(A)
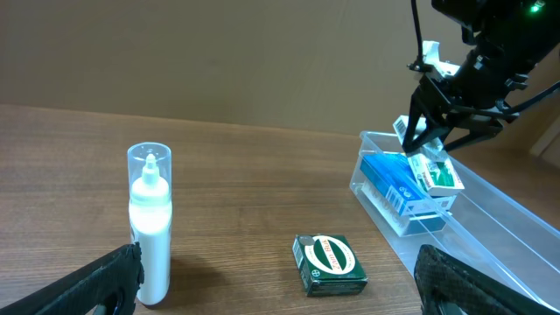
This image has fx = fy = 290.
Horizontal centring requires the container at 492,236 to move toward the left.
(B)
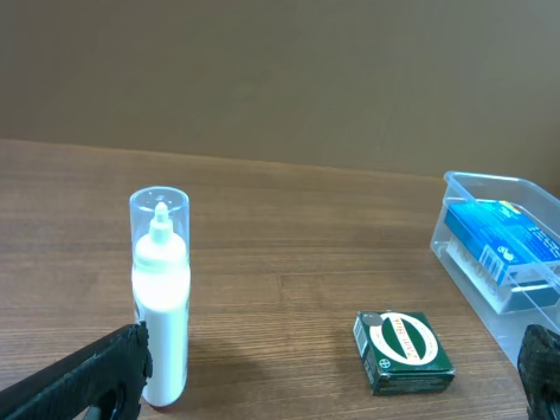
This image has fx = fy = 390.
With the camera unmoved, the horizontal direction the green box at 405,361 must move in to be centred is left.
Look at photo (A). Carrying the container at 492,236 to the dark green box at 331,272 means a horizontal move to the left in the frame.
